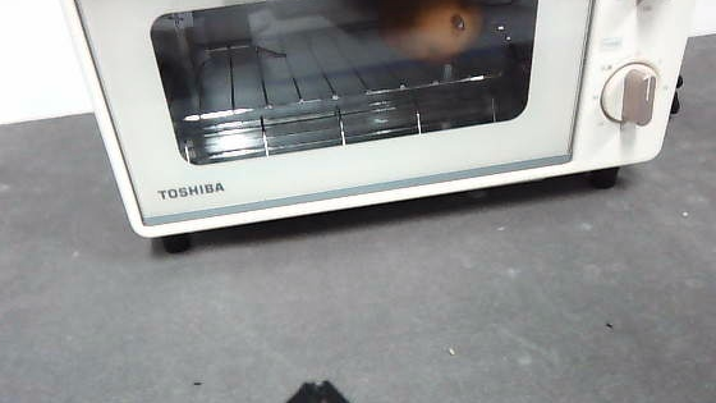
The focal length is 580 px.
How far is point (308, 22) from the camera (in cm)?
33.1
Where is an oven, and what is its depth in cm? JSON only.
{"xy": [358, 193], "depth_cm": 38.1}
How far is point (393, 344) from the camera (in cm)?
31.1
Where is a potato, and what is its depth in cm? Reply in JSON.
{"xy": [434, 19], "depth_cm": 33.9}
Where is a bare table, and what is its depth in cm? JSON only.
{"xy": [91, 361], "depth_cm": 32.5}
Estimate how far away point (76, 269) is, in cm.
41.1
